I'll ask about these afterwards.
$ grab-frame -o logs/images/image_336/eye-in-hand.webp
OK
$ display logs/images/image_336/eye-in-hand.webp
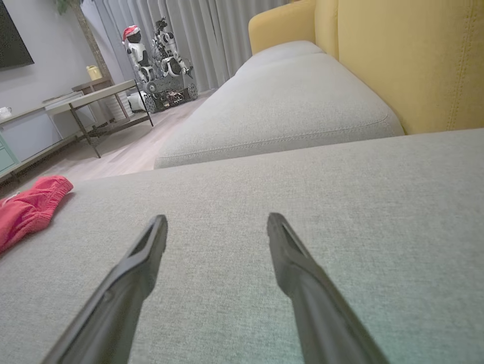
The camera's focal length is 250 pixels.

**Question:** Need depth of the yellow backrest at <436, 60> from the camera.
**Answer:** about 1.4 ft

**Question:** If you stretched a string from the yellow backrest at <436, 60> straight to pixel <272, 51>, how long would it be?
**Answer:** about 6.0 ft

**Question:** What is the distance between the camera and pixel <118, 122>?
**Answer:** about 10.2 ft

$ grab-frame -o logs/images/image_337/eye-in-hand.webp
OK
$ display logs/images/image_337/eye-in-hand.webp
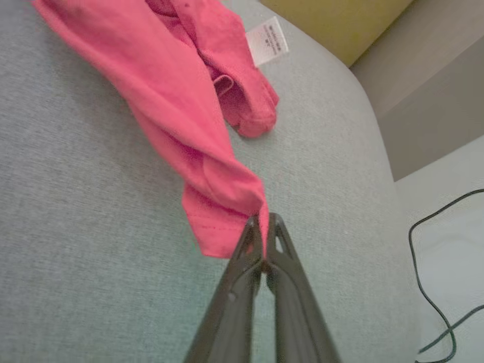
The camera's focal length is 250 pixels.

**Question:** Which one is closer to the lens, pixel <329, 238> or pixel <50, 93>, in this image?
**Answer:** pixel <50, 93>

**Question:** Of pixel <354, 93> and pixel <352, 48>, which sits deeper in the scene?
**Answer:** pixel <352, 48>

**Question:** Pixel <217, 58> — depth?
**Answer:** about 0.7 ft

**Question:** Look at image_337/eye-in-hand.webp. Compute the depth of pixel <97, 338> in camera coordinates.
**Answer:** about 0.4 ft

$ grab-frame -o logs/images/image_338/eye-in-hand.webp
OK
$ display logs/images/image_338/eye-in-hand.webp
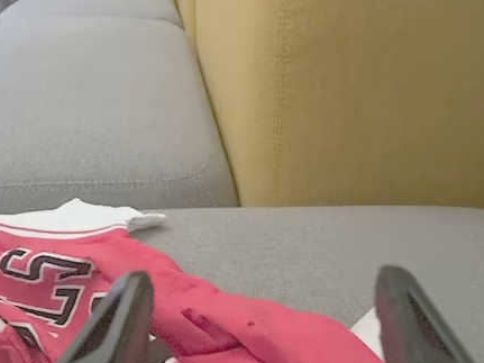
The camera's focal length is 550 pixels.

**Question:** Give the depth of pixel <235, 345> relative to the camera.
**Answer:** about 0.9 ft

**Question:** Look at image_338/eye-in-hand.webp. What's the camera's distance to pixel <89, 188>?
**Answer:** about 2.1 ft

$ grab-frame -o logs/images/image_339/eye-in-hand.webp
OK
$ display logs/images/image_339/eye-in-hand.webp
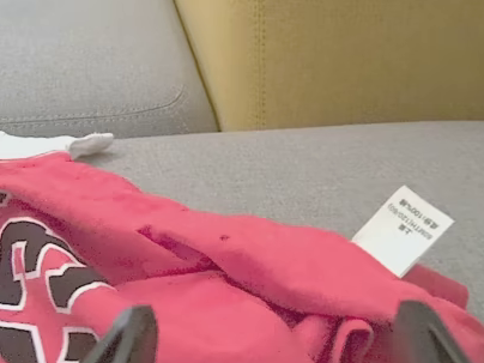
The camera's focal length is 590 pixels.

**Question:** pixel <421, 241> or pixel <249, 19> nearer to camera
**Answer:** pixel <421, 241>

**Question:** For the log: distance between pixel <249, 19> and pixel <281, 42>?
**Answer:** about 0.1 ft

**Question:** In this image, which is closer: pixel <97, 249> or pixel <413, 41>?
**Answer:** pixel <97, 249>

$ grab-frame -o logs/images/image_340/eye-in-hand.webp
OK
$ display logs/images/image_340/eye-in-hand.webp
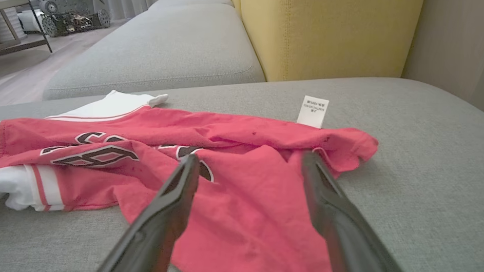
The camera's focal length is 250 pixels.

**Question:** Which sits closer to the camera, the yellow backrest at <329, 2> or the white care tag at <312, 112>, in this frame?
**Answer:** the white care tag

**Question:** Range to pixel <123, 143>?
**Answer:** about 0.7 ft

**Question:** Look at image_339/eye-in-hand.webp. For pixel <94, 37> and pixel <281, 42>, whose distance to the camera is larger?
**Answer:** pixel <94, 37>

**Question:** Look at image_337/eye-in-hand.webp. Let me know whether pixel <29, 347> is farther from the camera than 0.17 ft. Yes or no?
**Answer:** yes

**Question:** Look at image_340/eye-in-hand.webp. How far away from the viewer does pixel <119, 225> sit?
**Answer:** about 0.7 ft

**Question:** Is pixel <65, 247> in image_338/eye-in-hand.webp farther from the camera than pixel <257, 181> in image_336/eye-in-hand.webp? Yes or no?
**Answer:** yes

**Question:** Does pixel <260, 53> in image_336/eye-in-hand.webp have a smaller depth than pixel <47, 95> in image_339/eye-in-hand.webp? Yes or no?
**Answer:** no

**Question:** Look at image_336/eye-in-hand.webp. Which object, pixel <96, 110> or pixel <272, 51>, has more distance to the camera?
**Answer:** pixel <96, 110>

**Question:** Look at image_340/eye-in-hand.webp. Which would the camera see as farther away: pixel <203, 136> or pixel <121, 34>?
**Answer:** pixel <121, 34>

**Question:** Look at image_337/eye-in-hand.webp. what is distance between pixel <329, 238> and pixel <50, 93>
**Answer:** about 0.8 ft

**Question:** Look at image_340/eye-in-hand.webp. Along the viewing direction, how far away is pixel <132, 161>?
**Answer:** about 0.8 ft

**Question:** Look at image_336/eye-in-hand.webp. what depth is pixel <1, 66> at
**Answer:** about 6.5 ft

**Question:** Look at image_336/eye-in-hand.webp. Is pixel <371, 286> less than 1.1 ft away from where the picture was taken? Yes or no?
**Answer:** yes

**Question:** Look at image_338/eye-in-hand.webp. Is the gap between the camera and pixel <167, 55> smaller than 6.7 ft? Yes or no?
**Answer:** yes

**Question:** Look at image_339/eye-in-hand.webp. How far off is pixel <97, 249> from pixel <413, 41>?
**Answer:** about 1.3 ft

